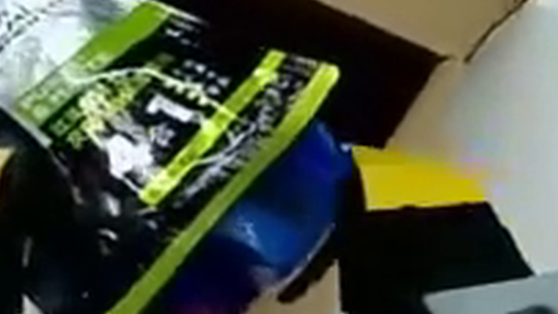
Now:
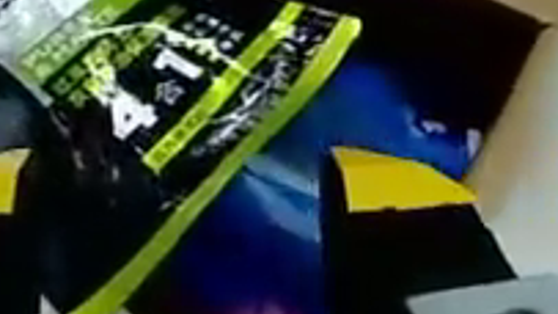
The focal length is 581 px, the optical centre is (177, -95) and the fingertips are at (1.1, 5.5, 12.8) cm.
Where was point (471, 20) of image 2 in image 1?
[373, 53]
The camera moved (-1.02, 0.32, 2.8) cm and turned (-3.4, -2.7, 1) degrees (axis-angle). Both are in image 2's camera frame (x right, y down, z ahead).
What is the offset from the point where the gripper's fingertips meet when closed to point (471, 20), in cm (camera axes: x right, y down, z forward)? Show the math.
Same point in image 1: (373, 53)
Lens distortion: too large to triangulate
Estimated depth ≈ 15.0 cm
Right of the camera ≈ 8.5 cm
Down from the camera ≈ 3.3 cm
From the fingertips = (right, down, depth) - fingertips = (8.5, 3.3, 15.0) - (1.1, 5.5, 12.8) = (7.4, -2.2, 2.2) cm
Between the fingers? no
